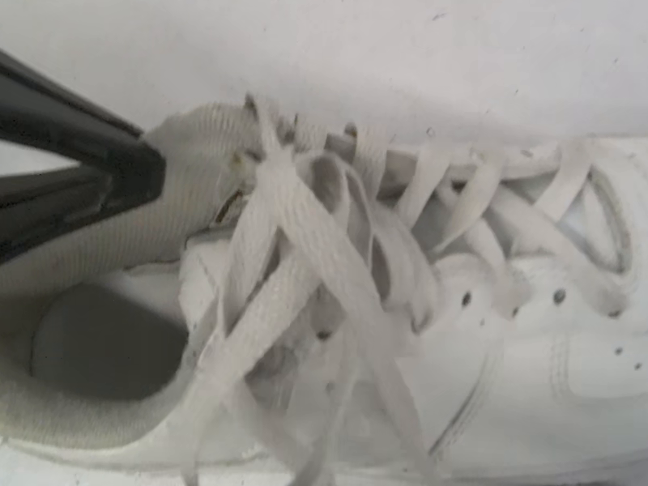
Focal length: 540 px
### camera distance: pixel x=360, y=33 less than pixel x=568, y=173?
No

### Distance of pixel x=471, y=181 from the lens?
Approx. 0.171 meters

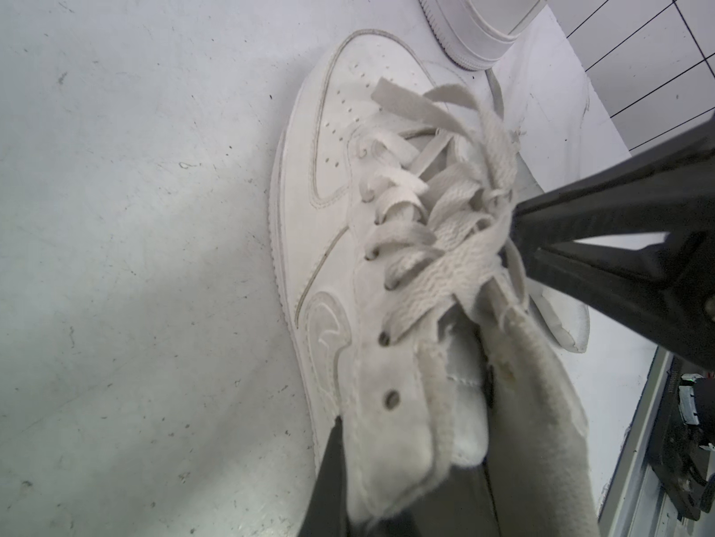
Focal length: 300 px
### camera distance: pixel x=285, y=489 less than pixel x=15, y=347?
No

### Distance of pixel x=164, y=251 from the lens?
Approx. 0.136 meters

